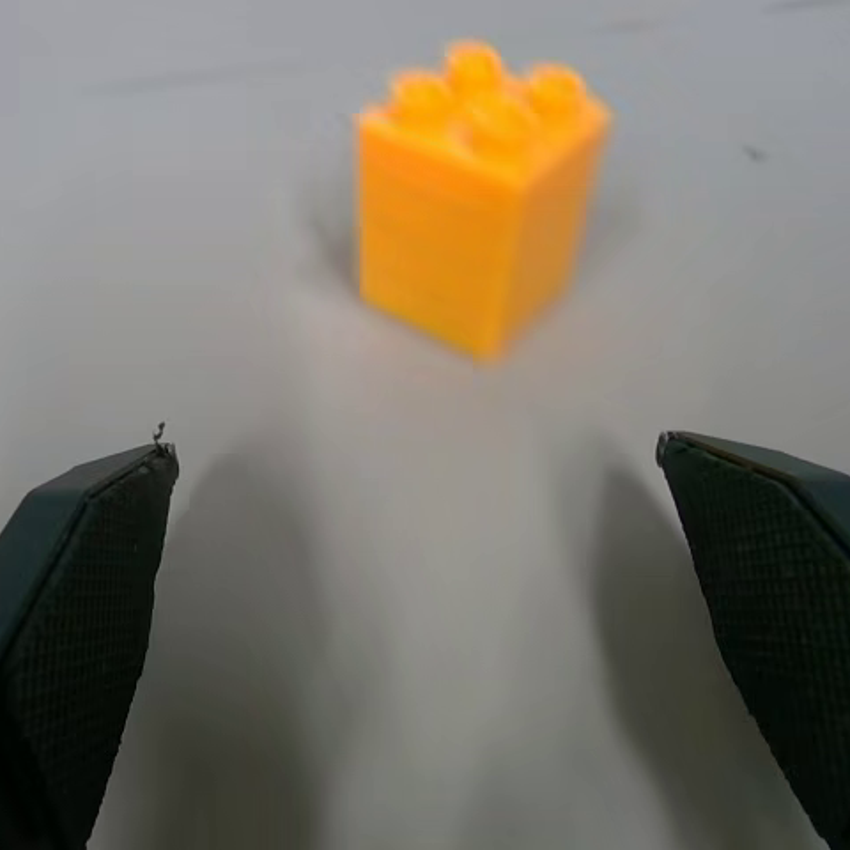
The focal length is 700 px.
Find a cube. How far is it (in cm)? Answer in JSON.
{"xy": [480, 185], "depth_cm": 10.1}
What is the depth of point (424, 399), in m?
0.119
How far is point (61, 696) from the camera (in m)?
0.062
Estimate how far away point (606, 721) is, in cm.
8.7
